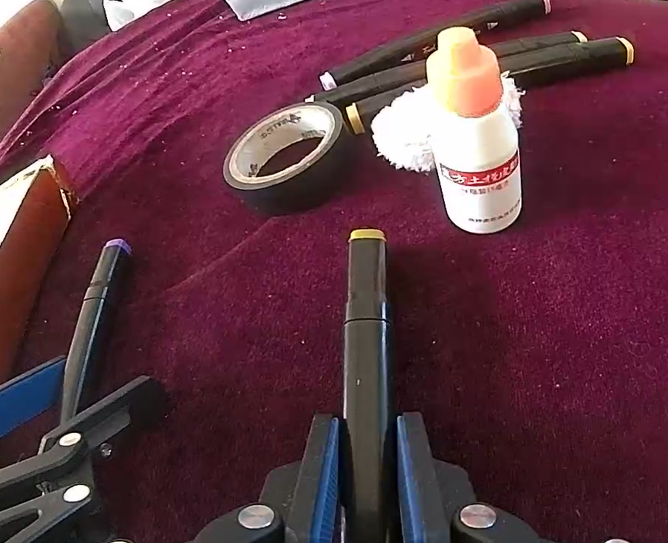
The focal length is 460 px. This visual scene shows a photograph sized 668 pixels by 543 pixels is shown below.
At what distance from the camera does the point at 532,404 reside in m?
0.115

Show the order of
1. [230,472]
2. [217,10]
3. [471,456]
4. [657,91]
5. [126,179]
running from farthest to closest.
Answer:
[217,10], [126,179], [657,91], [230,472], [471,456]

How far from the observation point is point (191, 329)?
17.5 cm

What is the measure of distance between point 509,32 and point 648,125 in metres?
0.104

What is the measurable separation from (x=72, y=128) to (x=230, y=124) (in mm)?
252

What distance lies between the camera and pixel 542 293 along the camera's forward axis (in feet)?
0.433

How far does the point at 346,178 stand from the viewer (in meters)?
0.191

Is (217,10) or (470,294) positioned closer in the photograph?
(470,294)

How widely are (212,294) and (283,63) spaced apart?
0.178 metres

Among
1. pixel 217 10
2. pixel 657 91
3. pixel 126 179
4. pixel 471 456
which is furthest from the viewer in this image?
pixel 217 10

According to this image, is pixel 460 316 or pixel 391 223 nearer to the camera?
pixel 460 316

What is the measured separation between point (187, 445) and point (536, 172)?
0.162 m

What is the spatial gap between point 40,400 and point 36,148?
1.216 ft

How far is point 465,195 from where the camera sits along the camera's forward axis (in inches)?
5.47

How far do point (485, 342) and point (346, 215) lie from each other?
0.252ft

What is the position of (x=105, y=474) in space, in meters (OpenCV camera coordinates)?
(-0.092, 0.077, 0.151)

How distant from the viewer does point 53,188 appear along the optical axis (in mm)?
257

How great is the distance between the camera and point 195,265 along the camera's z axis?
197 mm

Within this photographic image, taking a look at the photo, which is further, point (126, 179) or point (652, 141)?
point (126, 179)

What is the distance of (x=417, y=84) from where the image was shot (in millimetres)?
194

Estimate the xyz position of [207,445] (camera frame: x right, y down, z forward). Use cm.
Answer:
(-4.4, 5.8, 14.4)

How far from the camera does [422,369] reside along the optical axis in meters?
0.133

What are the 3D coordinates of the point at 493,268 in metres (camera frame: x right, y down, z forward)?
(0.052, -0.001, 0.143)
